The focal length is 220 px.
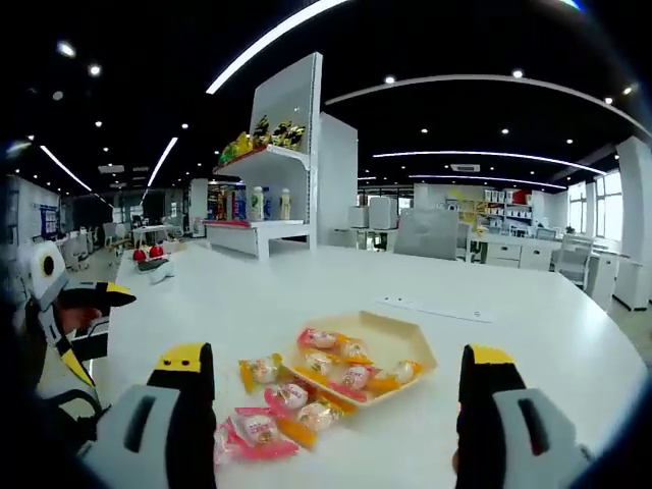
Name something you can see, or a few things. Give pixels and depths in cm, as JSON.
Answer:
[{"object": "white power strip", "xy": [432, 309], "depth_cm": 44.6}, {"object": "shallow beige bowl", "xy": [414, 340], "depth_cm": 29.9}]

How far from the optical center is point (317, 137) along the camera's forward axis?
1.140m

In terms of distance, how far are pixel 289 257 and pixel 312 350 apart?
2.571 ft

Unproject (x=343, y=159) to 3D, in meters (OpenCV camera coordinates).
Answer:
(0.143, -1.421, 3.346)

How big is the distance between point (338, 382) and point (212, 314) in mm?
332

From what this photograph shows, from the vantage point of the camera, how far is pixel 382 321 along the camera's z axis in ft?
1.153

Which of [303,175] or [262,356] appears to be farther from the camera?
[303,175]

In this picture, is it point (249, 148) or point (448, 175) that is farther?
point (448, 175)

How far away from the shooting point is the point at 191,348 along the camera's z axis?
78 mm

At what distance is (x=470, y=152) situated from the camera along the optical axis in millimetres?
3971

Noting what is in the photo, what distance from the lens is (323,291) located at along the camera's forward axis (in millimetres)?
576

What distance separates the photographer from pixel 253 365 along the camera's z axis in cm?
23.2

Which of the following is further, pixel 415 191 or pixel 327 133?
pixel 415 191

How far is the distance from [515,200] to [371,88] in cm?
490.5

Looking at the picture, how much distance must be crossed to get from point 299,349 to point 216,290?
0.391m

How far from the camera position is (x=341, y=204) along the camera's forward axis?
335.0 centimetres

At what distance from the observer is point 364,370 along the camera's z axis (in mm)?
225

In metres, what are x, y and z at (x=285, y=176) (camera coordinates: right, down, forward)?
(-0.290, -0.405, 1.198)
